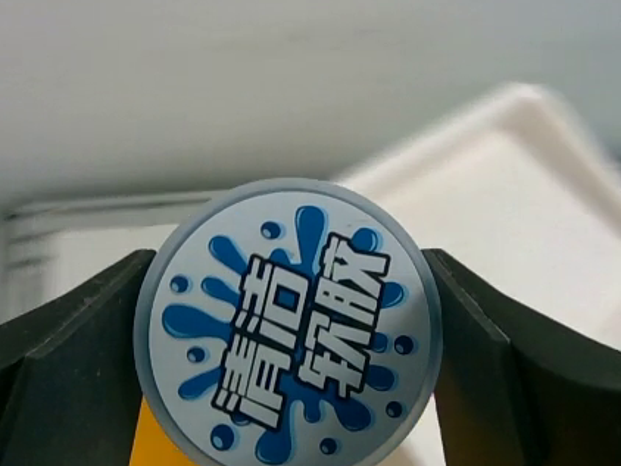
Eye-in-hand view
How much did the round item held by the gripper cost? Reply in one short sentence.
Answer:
I can't tell its price from the photo.
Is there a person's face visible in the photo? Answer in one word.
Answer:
No
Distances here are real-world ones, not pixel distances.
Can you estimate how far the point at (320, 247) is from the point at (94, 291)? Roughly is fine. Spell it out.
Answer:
Forty-four millimetres
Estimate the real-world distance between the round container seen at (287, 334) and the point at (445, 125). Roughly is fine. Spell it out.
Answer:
Three hundred twenty-one millimetres
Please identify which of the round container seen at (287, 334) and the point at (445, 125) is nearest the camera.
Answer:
The round container seen at (287, 334)
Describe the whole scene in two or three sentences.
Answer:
Two dark gripper fingers hold a round item whose pale top has blue splashes and bold Chinese characters on it. Something orange-yellow shows just below its left side. Behind it, out of focus, are a white tray-like object with a raised rim and a plain grey surface.
